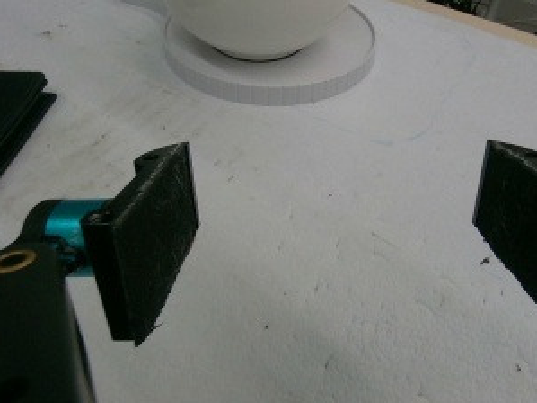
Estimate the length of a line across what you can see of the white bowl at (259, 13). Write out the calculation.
Actual size ≈ 10.8 cm
Edges: (171, 16), (338, 16)
Size in pixels = 338 - 171 = 167 px
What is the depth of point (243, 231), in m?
0.195
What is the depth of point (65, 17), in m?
0.330
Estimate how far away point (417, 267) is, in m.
0.187
